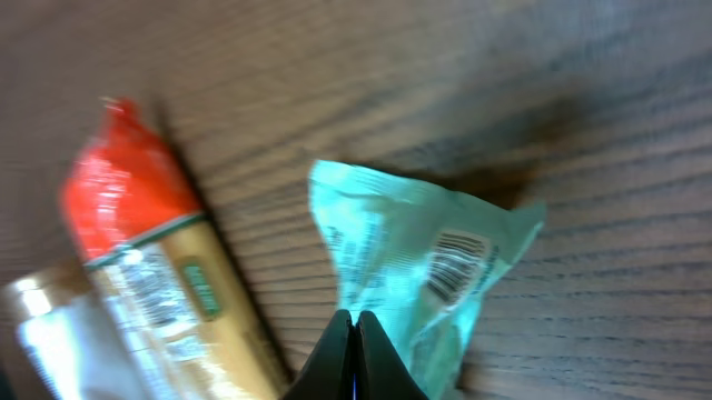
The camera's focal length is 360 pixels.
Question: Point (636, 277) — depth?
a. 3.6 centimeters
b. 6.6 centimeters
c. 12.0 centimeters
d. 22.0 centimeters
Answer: c

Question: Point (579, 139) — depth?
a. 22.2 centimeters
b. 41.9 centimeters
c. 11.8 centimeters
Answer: c

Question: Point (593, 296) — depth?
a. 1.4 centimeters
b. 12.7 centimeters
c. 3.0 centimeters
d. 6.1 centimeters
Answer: b

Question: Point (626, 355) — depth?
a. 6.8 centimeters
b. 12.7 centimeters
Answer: b

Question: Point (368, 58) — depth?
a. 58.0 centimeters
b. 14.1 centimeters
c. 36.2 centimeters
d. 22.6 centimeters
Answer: b

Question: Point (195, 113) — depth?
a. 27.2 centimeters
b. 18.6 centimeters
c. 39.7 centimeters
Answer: b

